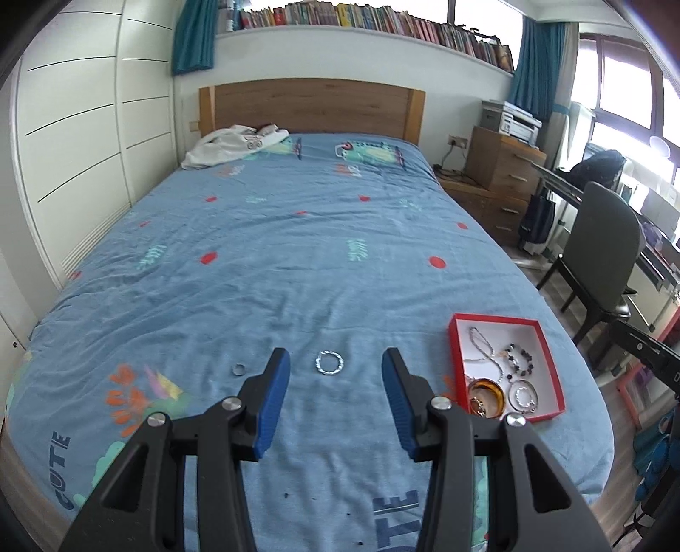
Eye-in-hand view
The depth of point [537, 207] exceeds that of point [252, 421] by 122 cm.
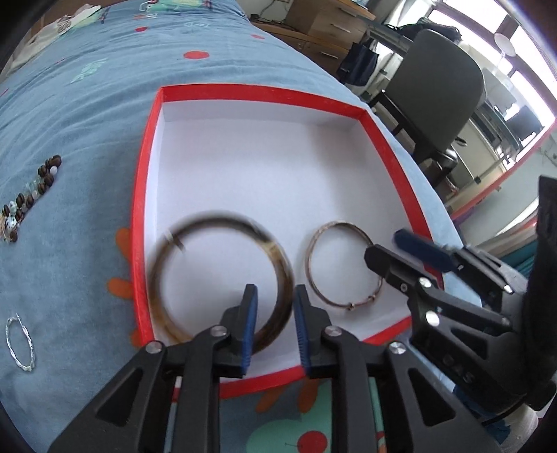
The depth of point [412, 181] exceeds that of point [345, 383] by 19 cm.
